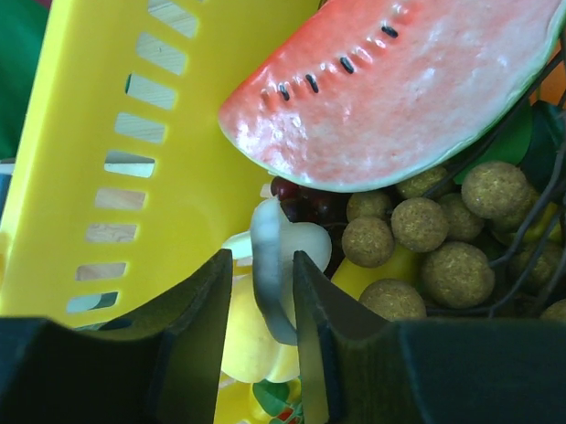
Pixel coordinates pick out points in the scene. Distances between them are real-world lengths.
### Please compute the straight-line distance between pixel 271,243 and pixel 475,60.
Approximately 97 mm.

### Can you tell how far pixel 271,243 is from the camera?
Approximately 141 mm.

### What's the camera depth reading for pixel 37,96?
Approximately 122 mm.

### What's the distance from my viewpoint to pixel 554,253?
Approximately 136 mm.

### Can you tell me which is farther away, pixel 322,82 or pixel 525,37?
Pixel 322,82.

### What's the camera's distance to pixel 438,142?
Approximately 131 mm.

